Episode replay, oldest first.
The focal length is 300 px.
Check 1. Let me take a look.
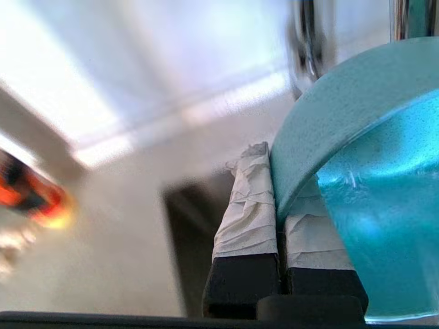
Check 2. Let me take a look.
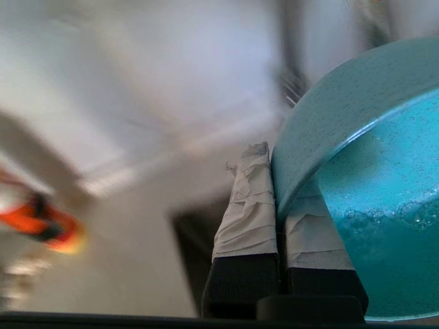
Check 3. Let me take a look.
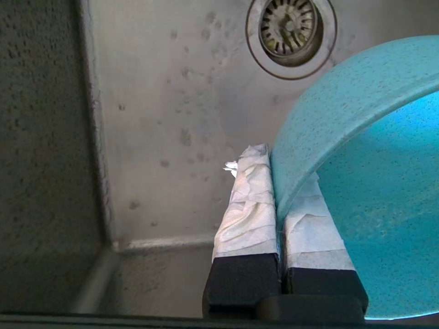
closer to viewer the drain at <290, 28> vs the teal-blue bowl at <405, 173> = teal-blue bowl
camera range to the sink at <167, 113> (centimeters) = 37.1
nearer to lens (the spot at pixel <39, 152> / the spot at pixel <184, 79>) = spot at pixel <39, 152>
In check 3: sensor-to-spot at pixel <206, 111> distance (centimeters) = 37.5
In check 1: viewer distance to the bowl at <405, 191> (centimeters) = 17.0
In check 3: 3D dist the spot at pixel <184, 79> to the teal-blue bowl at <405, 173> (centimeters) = 27.0
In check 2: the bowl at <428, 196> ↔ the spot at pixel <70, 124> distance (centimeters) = 46.1
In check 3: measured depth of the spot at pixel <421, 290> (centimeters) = 16.1
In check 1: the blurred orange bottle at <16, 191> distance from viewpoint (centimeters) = 37.5
